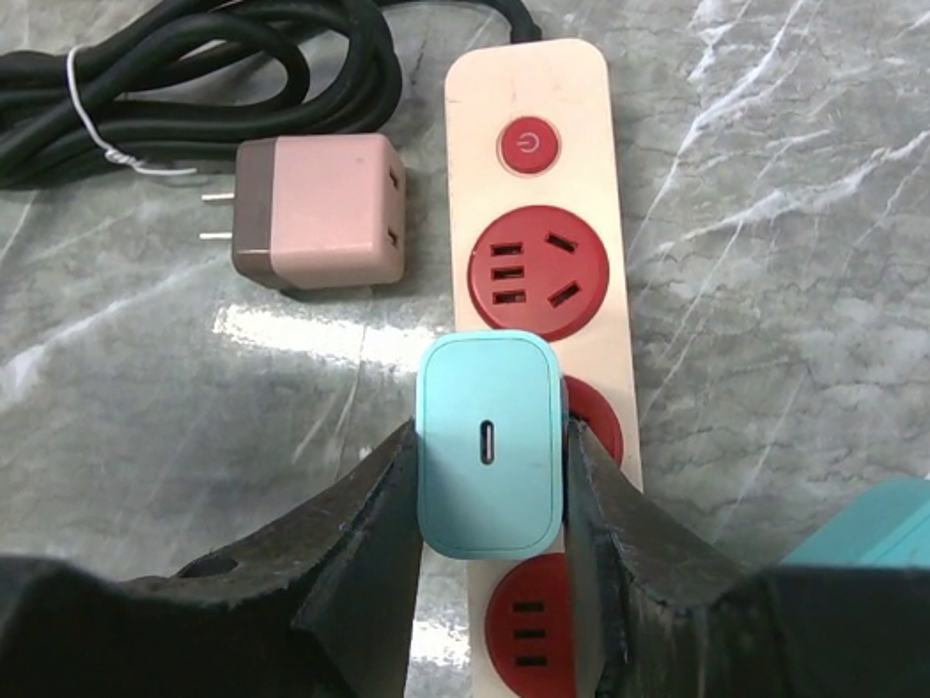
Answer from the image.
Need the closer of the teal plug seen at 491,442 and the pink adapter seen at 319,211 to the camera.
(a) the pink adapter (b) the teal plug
b
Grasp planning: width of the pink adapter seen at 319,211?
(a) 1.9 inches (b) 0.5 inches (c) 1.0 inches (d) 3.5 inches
a
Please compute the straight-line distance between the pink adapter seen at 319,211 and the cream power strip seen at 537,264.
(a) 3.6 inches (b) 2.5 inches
b
